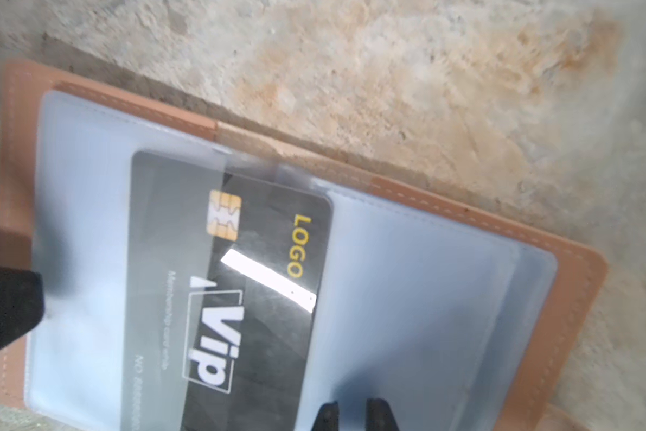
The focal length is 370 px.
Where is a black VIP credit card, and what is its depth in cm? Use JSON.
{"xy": [227, 238], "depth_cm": 9.9}
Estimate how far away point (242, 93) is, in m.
0.098
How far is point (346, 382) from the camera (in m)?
0.102
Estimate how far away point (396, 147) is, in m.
0.094
